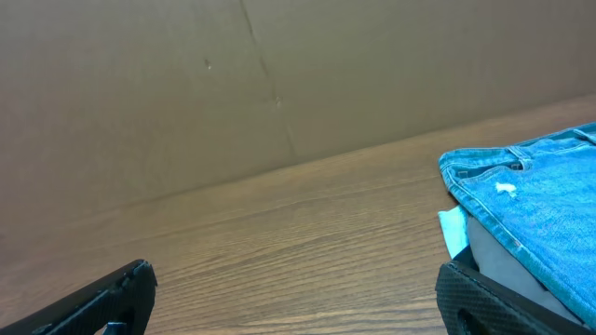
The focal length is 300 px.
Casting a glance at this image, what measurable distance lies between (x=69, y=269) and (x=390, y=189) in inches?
22.71

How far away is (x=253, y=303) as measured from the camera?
34.0 cm

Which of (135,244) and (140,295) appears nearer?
(140,295)

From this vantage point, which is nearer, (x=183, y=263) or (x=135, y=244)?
(x=183, y=263)

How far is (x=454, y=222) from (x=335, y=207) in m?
0.169

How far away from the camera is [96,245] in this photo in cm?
59.4

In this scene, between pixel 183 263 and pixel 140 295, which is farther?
pixel 183 263

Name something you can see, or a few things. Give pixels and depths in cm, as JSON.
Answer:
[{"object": "jeans", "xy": [535, 201], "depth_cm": 30.5}]

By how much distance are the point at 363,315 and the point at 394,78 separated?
1.420 feet

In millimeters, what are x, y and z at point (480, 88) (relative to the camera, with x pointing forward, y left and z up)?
(565, -348, 146)

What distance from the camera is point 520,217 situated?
291mm

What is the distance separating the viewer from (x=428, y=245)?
1.110 ft

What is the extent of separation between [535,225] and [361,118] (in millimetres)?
373

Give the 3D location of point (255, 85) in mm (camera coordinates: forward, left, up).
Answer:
(585, 77, 157)

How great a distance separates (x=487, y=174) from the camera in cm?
37.1

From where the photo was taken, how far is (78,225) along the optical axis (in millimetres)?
716

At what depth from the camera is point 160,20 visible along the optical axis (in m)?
0.535

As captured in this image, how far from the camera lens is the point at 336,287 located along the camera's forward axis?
325 millimetres
